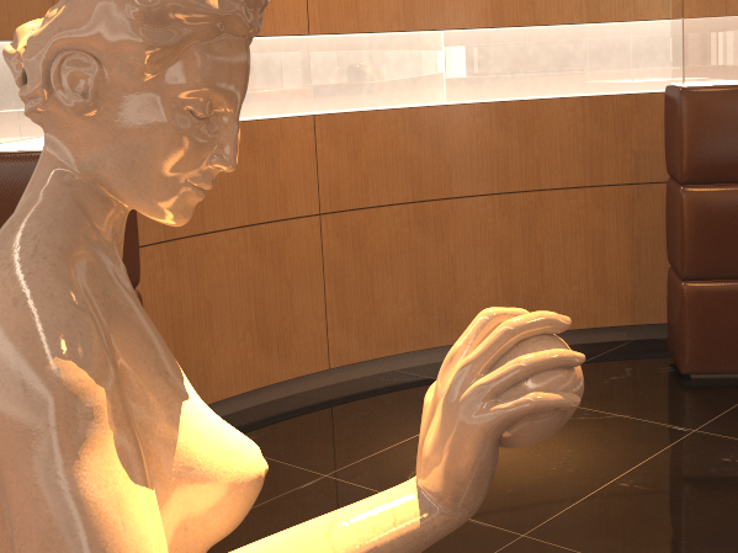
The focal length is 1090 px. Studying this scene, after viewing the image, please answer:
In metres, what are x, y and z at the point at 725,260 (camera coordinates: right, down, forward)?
(1.78, -0.08, 5.44)

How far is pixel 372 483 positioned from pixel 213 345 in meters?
1.23

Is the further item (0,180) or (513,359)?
(0,180)

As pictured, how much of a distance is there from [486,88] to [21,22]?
11.1ft

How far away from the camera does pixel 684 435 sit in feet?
15.9

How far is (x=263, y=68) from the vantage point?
211 inches

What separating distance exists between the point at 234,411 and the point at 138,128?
4698 mm

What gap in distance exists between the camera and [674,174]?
550cm

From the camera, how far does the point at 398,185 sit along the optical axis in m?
5.88

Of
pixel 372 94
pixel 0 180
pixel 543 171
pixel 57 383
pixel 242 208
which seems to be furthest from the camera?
pixel 543 171

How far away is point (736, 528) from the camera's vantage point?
12.8 ft

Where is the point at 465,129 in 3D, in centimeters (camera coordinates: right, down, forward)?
(53, -81, 598)

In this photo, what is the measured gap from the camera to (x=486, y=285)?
20.3 ft

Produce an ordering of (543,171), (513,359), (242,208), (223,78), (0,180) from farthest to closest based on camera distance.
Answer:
(543,171) > (242,208) > (0,180) > (223,78) > (513,359)

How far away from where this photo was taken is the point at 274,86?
5406mm

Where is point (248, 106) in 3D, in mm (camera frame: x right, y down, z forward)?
(-590, -832, 5321)

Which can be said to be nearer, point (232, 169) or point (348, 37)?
point (232, 169)

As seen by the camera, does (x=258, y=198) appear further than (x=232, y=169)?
Yes

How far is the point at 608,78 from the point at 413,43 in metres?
1.16

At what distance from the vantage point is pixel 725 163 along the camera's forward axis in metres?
5.35

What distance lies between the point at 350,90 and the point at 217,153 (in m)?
4.78

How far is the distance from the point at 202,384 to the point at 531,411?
4.59 meters

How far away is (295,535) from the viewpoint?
2.71 ft
